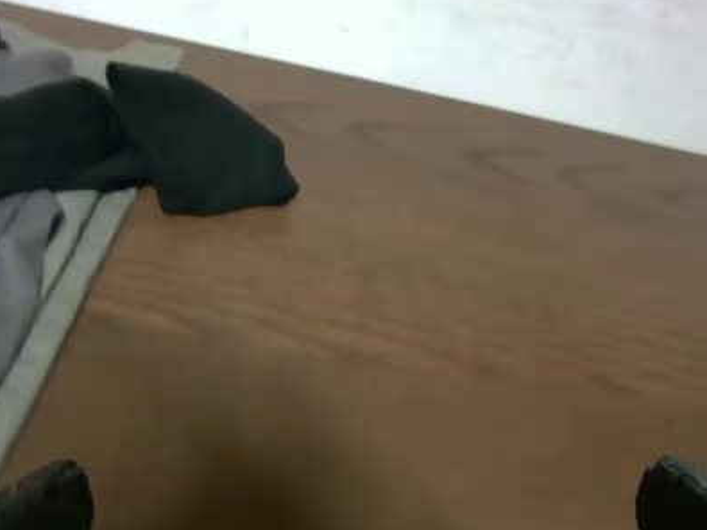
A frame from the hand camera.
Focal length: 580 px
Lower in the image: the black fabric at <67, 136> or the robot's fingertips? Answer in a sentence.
The robot's fingertips are lower in the image.
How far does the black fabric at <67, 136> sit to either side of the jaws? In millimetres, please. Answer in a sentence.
It comes to 183 mm to the left.
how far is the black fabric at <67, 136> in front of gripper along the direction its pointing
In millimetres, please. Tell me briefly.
Roughly 283 mm.
